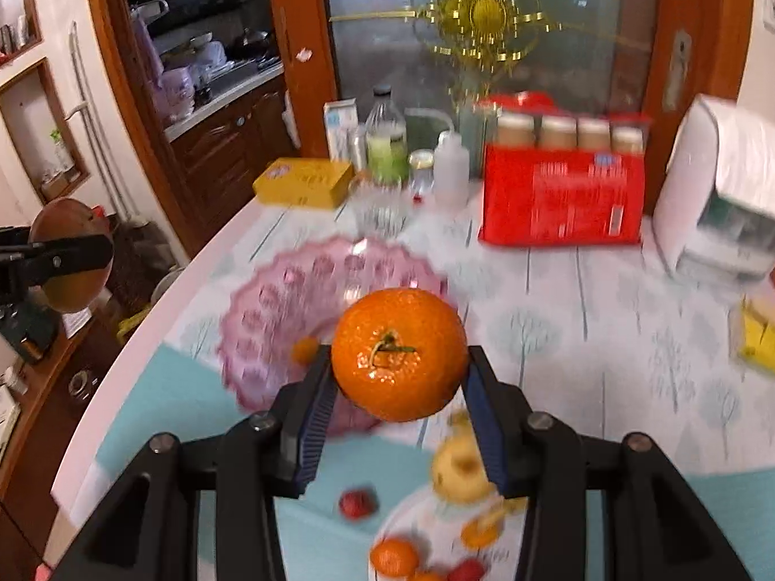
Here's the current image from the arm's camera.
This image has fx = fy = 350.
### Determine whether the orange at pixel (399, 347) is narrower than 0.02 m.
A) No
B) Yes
A

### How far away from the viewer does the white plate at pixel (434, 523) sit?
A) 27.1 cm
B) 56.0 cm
A

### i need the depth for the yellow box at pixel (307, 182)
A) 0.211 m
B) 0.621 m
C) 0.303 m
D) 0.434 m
B

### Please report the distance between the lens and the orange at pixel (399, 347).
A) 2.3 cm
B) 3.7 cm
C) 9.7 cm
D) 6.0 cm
C

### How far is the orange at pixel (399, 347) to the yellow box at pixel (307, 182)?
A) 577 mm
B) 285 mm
A

